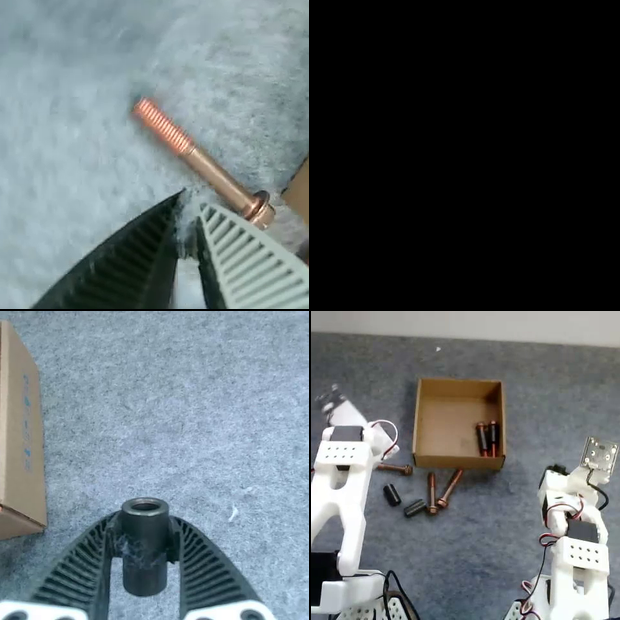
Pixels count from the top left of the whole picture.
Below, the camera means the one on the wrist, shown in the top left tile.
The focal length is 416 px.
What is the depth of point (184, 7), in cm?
17.1
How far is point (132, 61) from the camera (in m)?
0.171
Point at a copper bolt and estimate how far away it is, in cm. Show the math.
Position in the image: (197, 161)
Edge pixels: (133, 108), (272, 218)
Size in the image = √((272 − 133)² + (218 − 108)²) = 177 px
Actual size ≈ 7.6 cm
Depth = focal length × actual size / size in the image = 416 × 7.6 / 177 = 17.9 cm
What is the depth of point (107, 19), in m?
0.167
